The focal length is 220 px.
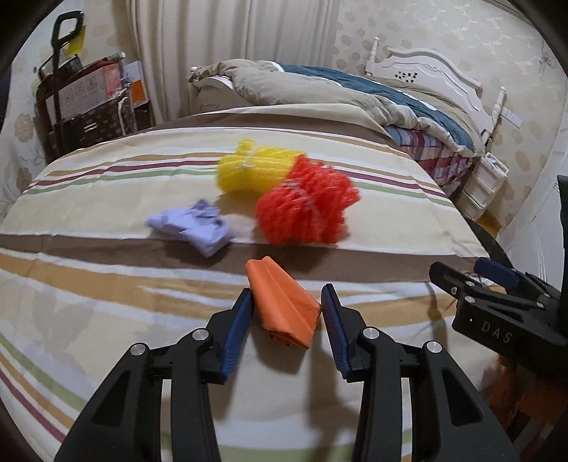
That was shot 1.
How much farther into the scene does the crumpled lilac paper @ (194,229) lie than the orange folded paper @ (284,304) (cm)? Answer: 3.4
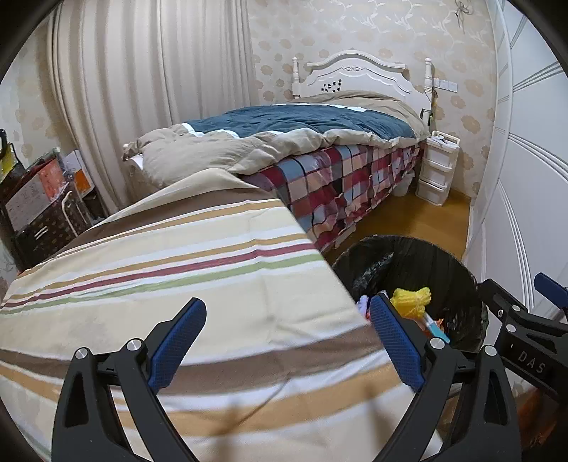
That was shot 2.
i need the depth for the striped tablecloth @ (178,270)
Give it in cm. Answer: 23.4
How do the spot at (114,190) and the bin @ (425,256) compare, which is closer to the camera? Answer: bin @ (425,256)
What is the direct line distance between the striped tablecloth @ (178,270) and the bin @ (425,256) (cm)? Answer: 40.5
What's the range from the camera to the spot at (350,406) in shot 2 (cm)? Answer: 11.6
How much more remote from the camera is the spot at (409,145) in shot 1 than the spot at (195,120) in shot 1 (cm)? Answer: 25.6
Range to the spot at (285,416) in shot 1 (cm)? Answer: 8.7
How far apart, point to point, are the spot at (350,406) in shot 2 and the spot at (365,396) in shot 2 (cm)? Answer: 1.3
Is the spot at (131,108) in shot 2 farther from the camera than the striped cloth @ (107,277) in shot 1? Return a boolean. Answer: true
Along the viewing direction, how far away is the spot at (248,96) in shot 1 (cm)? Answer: 53.8
